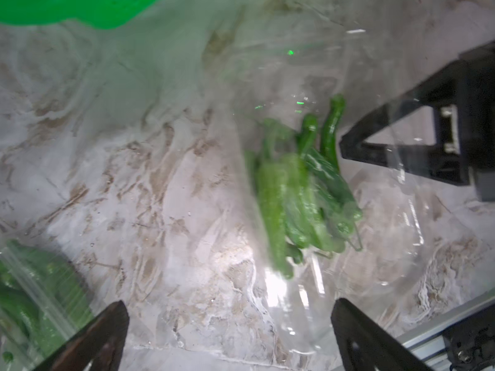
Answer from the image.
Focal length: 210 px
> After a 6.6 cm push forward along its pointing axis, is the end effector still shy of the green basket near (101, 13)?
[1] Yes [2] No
1
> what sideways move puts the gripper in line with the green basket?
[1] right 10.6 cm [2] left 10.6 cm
2
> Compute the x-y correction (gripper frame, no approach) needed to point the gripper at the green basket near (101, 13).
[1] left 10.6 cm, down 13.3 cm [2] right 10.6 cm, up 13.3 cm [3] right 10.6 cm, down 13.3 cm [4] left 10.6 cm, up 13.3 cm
4
